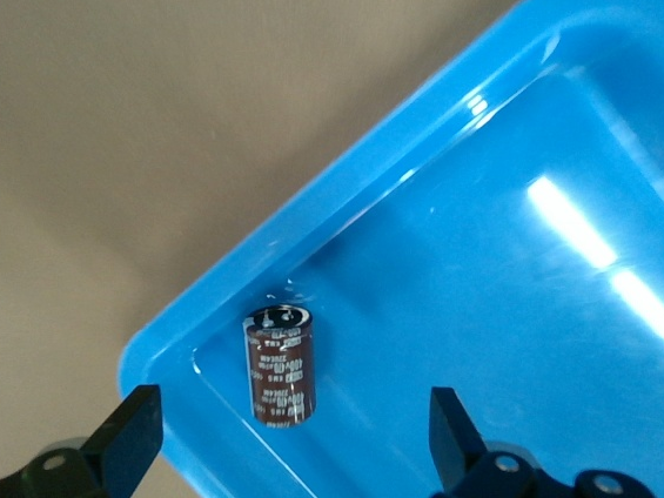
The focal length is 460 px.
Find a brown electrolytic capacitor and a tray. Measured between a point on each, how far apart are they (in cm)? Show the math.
Brown electrolytic capacitor: pixel (280, 364), depth ~ 17.8 cm
Tray: pixel (509, 305), depth ~ 18.9 cm
Offset in the image plane ~ 9.7 cm
Depth offset = 18.9 - 17.8 = 1.1 cm
Straight-line distance = sqrt(offset in the image plane**2 + depth offset**2) = sqrt(9.7**2 + 1.1**2) = 9.8 cm
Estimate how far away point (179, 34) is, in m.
0.187
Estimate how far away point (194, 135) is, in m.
0.197
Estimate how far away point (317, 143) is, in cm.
18.8
